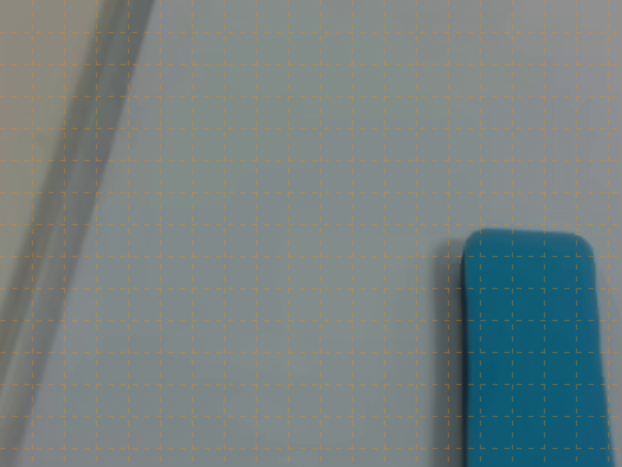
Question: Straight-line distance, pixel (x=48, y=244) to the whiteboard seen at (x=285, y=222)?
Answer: 8.9 centimetres

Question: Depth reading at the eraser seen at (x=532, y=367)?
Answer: 36.4 centimetres

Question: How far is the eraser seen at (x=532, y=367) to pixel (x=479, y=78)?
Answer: 14.7 centimetres

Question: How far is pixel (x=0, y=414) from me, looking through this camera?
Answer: 35.7 centimetres

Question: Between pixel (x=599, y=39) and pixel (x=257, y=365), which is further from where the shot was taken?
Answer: pixel (x=599, y=39)

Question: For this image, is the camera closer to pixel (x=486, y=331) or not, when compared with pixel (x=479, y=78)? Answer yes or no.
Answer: yes

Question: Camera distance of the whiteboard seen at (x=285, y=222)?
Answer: 41.4 centimetres

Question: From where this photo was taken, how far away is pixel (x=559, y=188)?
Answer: 42.7 centimetres

